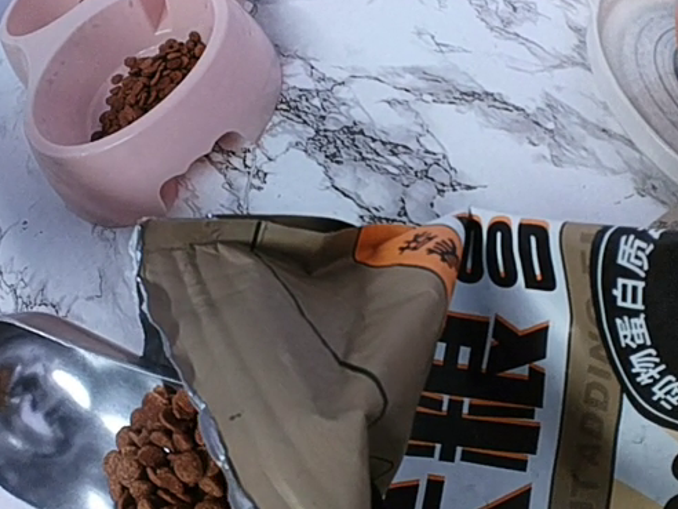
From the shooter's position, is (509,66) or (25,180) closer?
(509,66)

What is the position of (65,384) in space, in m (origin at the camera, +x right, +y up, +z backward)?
(-0.083, -0.039, -0.124)

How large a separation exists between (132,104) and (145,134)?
61 mm

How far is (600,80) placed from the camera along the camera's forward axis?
0.208 metres

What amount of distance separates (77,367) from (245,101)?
0.160 m

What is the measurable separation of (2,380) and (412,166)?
0.640 feet

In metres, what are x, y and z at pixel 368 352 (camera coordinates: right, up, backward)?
(0.006, -0.020, -0.098)

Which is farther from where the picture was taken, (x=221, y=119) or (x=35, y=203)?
(x=35, y=203)

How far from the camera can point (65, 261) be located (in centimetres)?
24.6

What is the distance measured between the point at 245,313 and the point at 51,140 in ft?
0.675

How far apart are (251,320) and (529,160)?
0.571 feet

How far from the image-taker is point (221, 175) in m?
0.245

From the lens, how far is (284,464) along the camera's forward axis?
7.5cm

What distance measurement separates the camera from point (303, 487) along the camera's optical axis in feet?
0.236

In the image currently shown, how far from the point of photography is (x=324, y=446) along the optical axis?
0.255 feet

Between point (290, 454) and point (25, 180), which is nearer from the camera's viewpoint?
point (290, 454)

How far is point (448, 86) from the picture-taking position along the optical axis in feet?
0.793

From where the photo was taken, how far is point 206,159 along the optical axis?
252mm

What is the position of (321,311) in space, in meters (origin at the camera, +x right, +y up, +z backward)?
(-0.004, -0.013, -0.109)

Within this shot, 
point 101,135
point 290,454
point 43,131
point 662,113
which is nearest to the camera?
point 290,454

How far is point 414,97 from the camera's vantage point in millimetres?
243

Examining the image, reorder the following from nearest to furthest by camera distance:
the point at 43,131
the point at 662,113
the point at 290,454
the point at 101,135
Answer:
the point at 290,454, the point at 662,113, the point at 43,131, the point at 101,135

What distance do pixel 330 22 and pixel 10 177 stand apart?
249 millimetres
